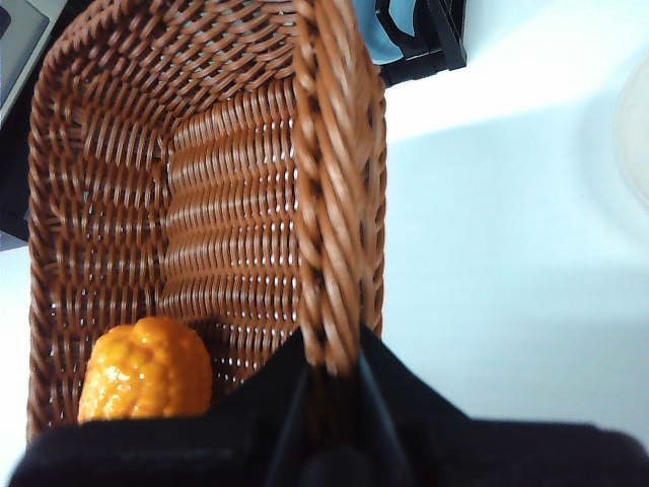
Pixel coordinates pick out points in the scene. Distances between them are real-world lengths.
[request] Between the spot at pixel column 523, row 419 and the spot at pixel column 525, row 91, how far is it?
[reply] 25.7 cm
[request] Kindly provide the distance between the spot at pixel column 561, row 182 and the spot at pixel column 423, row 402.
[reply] 29.3 cm
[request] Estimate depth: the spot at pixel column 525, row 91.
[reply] 37.9 cm
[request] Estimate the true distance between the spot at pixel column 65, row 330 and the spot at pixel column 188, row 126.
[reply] 12.0 cm
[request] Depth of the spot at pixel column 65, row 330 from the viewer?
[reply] 22.4 cm
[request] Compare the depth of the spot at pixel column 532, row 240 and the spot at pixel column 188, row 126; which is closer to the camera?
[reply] The spot at pixel column 188, row 126
